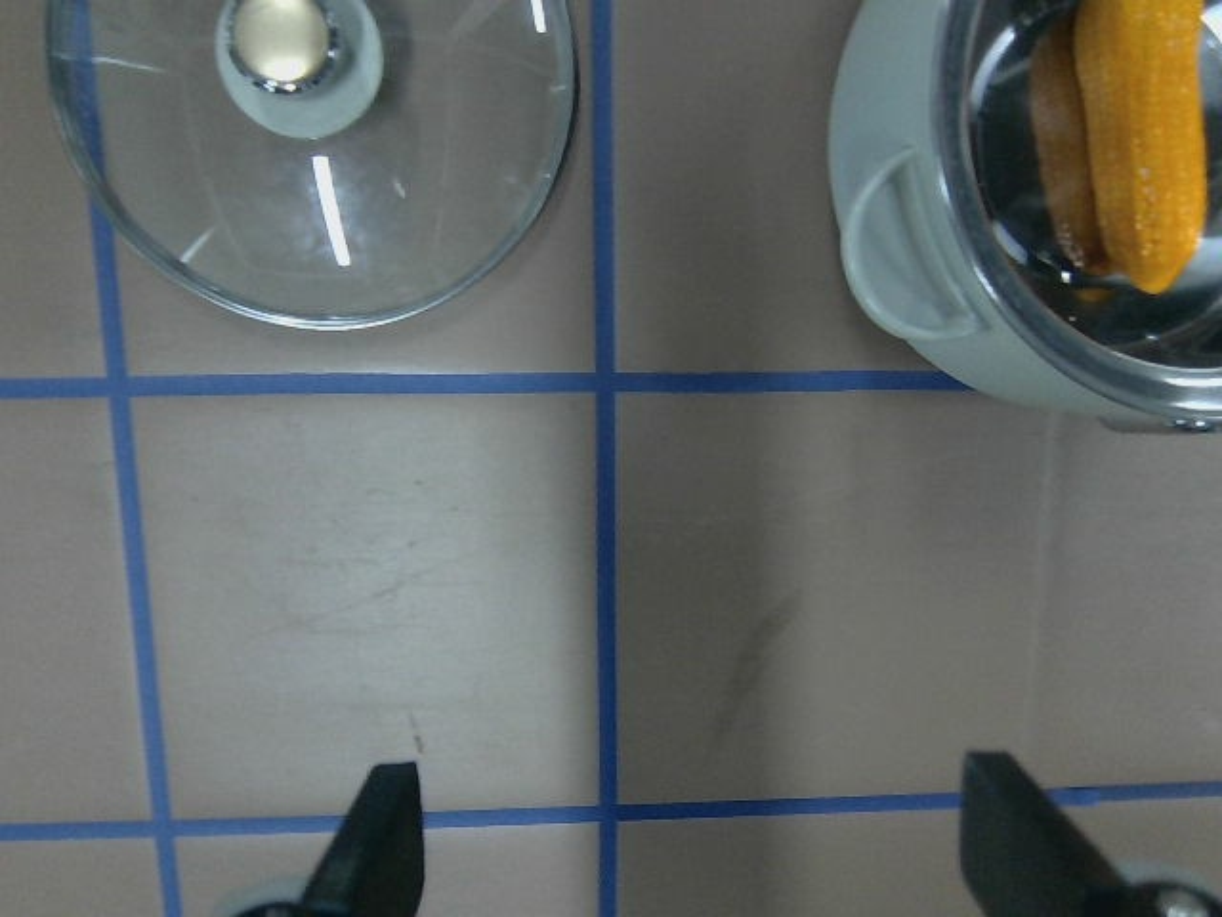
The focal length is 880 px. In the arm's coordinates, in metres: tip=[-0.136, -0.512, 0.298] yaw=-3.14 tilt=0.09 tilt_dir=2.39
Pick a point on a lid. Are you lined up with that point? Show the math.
Lid: pixel (384, 213)
Where the gripper would land: (602, 475)
Error right in the picture ≈ -0.104 m
Error up in the picture ≈ 0.131 m
Picture right, in the arm's axes = (cos(yaw), sin(yaw)) = (cos(-3.14), sin(-3.14)) = (-1.000, -0.002)
Picture up, in the arm's axes = (-sin(yaw), cos(yaw)) = (0.002, -1.000)
Move = error right × picture right + error up × picture up = -0.104 × (-1.000, -0.002) + 0.131 × (0.002, -1.000) = (0.104, -0.131) m
Goal = tip + move = (-0.136, -0.512) + (0.104, -0.131) = (-0.032, -0.643) m
Distance to move = √(0.104² + (-0.131)²) = 0.167 m
Lined up (within 0.02 m)? 0.167 ≥ 0.02, so no
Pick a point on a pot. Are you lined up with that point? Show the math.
Pot: pixel (898, 251)
Where the gripper would land: (602, 475)
Error right in the picture ≈ 0.112 m
Error up in the picture ≈ 0.106 m
Picture right, in the arm's axes = (cos(yaw), sin(yaw)) = (cos(-3.14), sin(-3.14)) = (-1.000, -0.002)
Picture up, in the arm's axes = (-sin(yaw), cos(yaw)) = (0.002, -1.000)
Move = error right × picture right + error up × picture up = 0.112 × (-1.000, -0.002) + 0.106 × (0.002, -1.000) = (-0.112, -0.106) m
Goal = tip + move = (-0.136, -0.512) + (-0.112, -0.106) = (-0.248, -0.618) m
Distance to move = √((-0.112)² + (-0.106)²) = 0.154 m
Lined up (within 0.02 m)? 0.154 ≥ 0.02, so no
